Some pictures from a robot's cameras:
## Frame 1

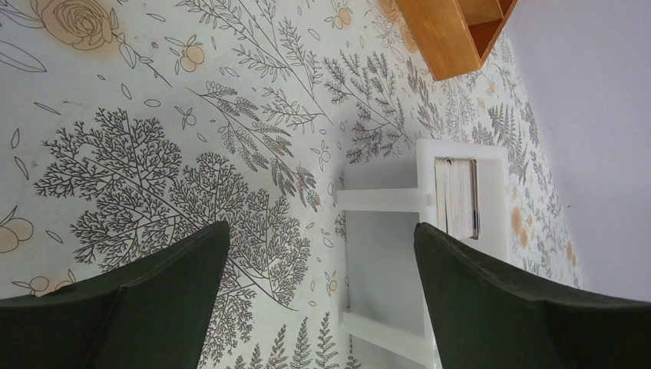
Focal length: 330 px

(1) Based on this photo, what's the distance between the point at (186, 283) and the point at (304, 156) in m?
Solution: 0.137 metres.
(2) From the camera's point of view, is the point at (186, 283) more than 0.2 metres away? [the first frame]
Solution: No.
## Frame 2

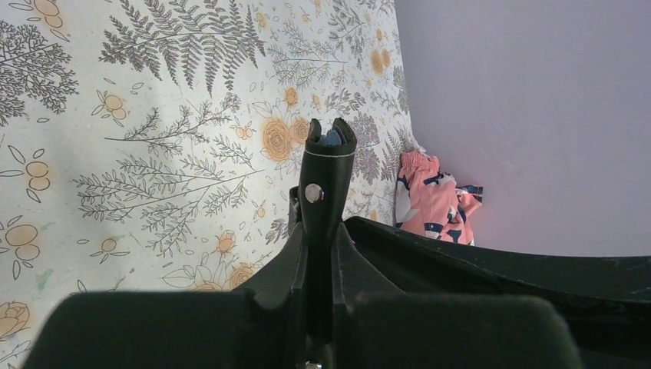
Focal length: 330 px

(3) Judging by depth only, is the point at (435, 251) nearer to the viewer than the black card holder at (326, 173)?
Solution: No.
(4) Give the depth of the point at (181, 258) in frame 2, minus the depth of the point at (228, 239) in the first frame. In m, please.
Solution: 0.097 metres.
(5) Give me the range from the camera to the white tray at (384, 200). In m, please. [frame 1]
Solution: 0.207 metres.
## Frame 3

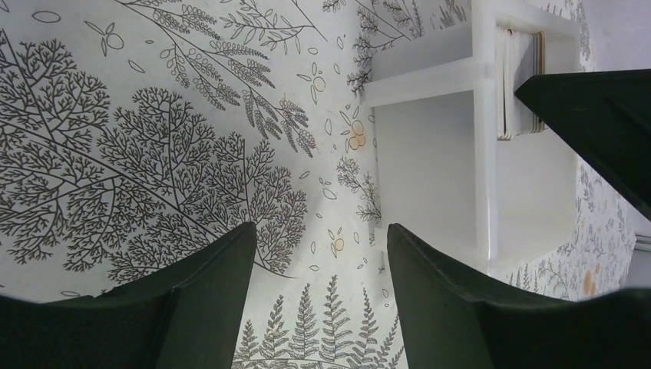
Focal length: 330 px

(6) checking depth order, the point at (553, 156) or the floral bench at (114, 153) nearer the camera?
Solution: The floral bench at (114, 153).
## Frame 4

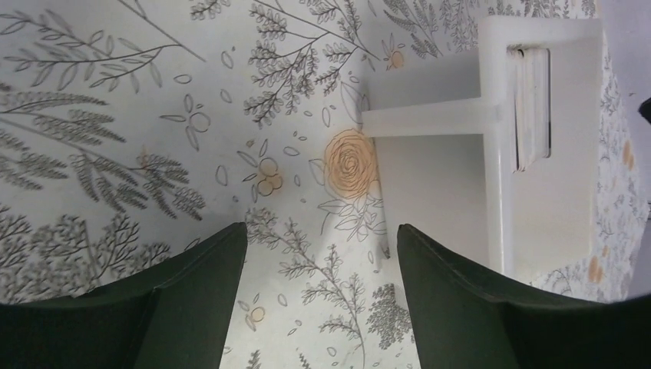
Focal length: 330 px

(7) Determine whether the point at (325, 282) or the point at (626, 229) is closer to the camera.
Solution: The point at (325, 282).
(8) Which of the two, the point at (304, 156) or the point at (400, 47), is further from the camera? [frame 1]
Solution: The point at (400, 47).
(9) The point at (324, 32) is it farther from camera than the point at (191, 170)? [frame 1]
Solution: Yes.
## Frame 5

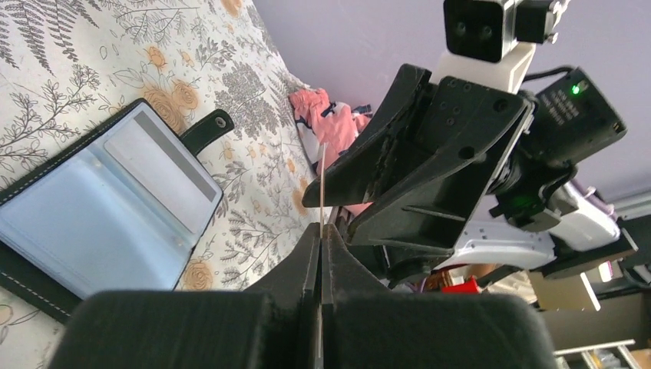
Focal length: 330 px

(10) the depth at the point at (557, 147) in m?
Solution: 0.243 metres.
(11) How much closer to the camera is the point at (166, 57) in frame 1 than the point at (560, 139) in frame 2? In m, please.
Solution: 0.386 metres.
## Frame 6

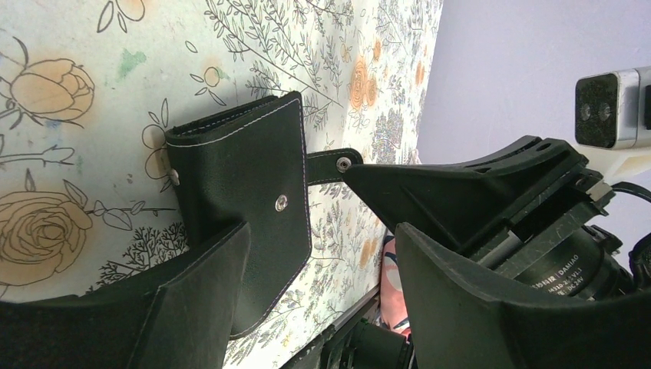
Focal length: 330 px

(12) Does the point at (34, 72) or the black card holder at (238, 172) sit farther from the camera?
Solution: The black card holder at (238, 172).
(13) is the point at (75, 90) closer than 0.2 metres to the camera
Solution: Yes.
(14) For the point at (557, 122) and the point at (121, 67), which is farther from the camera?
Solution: The point at (557, 122).
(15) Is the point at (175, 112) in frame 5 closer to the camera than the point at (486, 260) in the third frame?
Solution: No.
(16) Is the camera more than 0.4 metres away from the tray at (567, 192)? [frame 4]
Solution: No.
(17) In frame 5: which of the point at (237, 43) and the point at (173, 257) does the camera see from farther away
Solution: The point at (237, 43).
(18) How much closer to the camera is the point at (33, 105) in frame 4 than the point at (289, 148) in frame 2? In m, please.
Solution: 0.248 metres.
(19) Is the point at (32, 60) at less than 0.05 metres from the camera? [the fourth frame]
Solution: No.
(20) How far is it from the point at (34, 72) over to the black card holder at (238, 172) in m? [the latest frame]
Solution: 0.068 metres.
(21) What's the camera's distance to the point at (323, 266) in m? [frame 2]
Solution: 0.108 metres.
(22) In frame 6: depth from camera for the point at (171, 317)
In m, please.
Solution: 0.077 metres.
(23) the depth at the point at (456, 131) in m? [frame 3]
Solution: 0.162 metres.
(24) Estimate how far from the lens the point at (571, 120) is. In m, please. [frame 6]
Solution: 0.580 metres.
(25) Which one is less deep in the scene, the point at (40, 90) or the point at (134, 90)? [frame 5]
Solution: The point at (40, 90).
